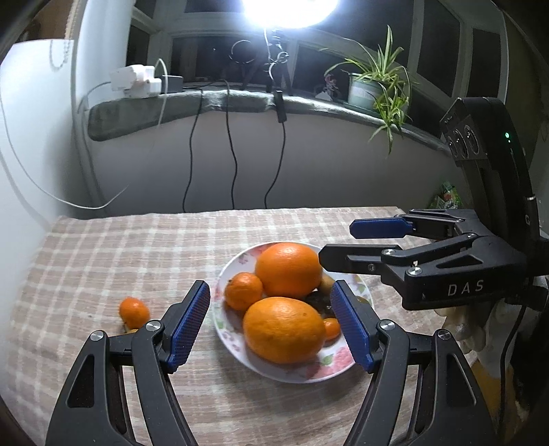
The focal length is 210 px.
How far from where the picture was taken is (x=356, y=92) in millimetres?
473

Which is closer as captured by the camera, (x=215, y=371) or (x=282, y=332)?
(x=282, y=332)

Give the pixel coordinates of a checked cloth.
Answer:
(120,247)

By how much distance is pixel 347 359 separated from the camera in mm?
164

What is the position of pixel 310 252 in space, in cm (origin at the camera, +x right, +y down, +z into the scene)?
(4.3, 2.6, 22.5)

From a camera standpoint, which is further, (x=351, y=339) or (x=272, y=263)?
(x=272, y=263)

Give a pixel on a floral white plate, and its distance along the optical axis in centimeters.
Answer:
[226, 325], 18.3 centimeters

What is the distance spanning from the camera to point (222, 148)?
16.73 inches

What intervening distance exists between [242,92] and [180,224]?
292 millimetres

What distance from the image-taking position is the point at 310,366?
0.532ft

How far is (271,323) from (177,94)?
437 mm

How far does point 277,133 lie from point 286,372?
432mm

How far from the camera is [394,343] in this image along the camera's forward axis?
2.38 inches

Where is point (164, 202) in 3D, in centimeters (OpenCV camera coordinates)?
(-26.1, -6.3, 47.3)

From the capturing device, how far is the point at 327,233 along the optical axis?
35.9 cm

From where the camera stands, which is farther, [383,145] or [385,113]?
[383,145]

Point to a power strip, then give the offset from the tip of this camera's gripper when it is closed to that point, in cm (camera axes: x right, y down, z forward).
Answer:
(136, 81), offset (-25.8, -31.7, 13.9)

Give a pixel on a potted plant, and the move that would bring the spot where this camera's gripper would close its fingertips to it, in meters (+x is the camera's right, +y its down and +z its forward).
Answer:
(374, 86), offset (0.275, -0.409, 0.285)

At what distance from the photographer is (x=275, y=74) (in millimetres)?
375

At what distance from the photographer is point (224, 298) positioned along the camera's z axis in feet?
0.670

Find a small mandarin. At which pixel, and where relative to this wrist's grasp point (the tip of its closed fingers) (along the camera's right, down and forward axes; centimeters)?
[134,312], offset (-14.1, 5.3, 4.2)

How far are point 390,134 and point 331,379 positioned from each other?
0.442 m
